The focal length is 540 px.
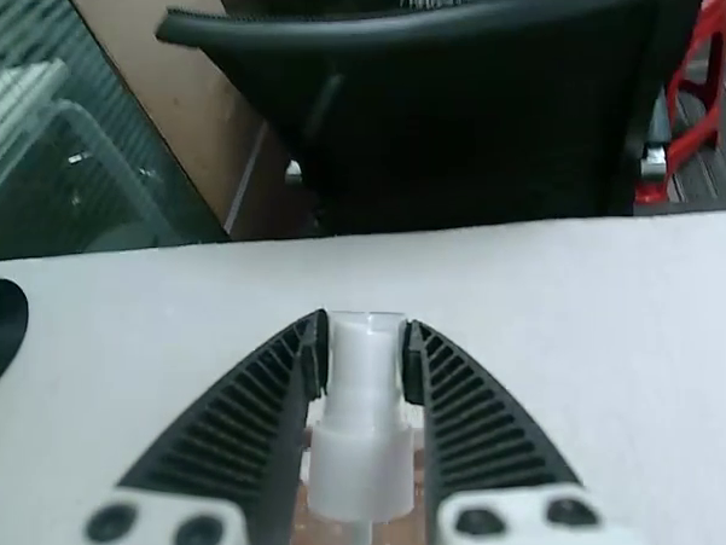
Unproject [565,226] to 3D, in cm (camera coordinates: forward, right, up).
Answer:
(52.4, 19.7, 4.5)

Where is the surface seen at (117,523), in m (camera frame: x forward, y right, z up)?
(0.077, -0.034, -0.035)

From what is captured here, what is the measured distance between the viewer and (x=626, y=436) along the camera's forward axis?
0.383 m

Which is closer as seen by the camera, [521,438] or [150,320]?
[521,438]

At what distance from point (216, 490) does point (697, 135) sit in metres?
1.766

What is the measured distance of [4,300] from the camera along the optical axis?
65.0cm

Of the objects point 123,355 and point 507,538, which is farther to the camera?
point 123,355

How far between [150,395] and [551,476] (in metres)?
0.486

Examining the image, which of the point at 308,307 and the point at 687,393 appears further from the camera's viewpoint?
the point at 308,307

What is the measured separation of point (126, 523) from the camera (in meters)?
0.077

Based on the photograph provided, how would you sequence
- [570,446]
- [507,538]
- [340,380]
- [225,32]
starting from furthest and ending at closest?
[225,32] → [570,446] → [340,380] → [507,538]

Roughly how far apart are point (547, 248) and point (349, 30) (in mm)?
268

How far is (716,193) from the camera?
1.437 meters

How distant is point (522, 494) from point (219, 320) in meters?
0.499

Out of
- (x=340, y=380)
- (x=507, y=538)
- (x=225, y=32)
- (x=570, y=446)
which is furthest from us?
(x=225, y=32)

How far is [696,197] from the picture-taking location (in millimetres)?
1446

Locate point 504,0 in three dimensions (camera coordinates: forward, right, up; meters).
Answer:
(0.453, 0.118, 0.227)

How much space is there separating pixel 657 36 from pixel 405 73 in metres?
0.223

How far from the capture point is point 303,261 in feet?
1.896

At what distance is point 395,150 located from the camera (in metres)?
0.616

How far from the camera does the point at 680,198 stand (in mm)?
1455

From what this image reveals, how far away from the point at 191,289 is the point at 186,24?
264 millimetres

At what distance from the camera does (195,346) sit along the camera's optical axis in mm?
537
